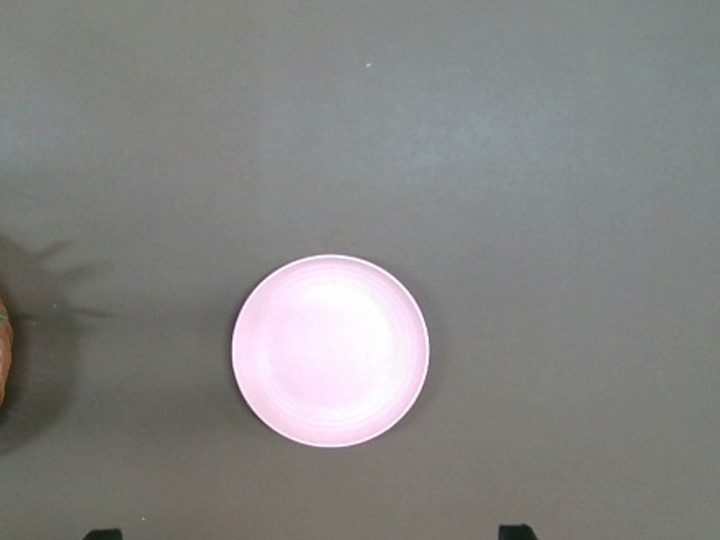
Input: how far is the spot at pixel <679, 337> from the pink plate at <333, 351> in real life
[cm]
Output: 36.7 cm.
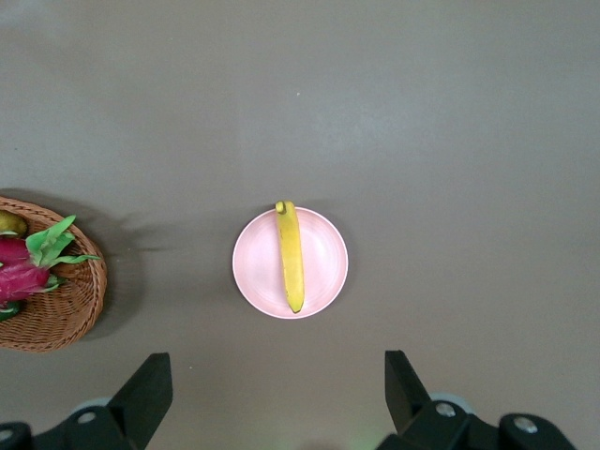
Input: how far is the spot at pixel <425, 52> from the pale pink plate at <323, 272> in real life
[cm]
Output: 40.7 cm.
